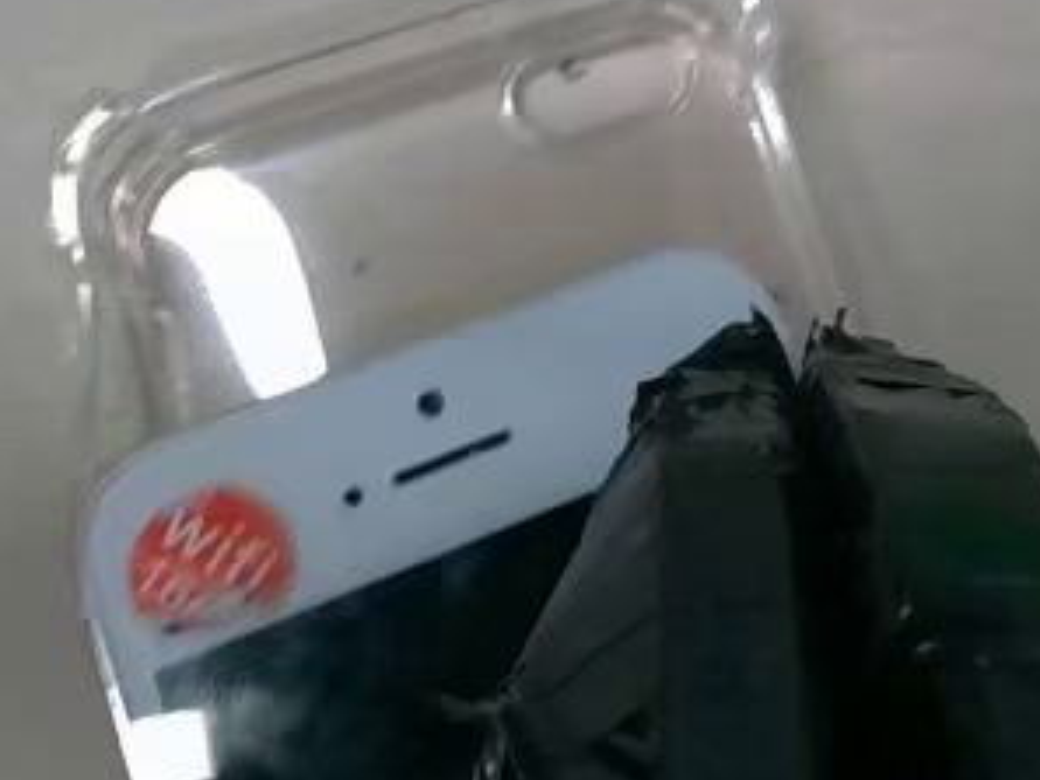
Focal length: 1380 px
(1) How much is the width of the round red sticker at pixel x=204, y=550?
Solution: 1.1 centimeters
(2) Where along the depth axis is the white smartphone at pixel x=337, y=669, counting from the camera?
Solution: 9.4 centimeters
